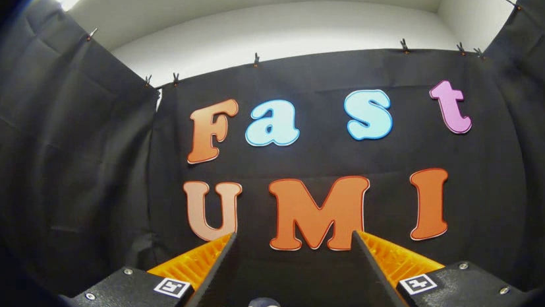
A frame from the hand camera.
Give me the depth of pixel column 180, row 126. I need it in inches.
around 43.5 in

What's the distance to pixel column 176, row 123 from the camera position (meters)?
around 1.125 m

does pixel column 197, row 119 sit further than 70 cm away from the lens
yes

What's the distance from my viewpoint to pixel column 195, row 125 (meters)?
around 1.063 m

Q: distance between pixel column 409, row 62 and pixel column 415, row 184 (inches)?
around 25.7 in

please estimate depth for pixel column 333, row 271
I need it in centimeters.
around 65.0 cm

